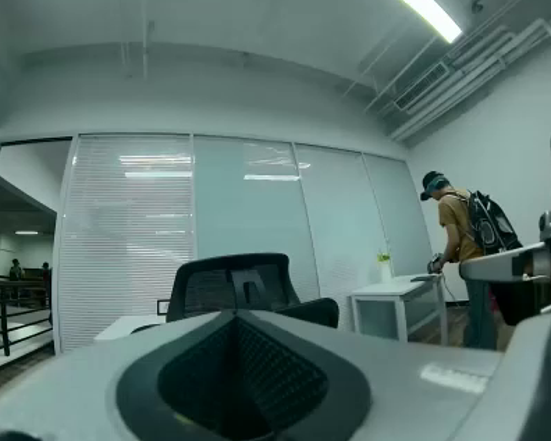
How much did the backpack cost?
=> The photo can't tell me what the backpack cost.
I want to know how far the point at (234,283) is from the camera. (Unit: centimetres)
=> 41cm
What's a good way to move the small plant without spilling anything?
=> Hold its container upright and lift gently.
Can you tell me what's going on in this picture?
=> A person in a cap with a backpack stands at a white table in an office-like room with glass partitions, with a black mesh chair back nearby.
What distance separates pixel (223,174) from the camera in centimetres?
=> 179cm
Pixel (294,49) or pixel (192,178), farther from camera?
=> pixel (294,49)
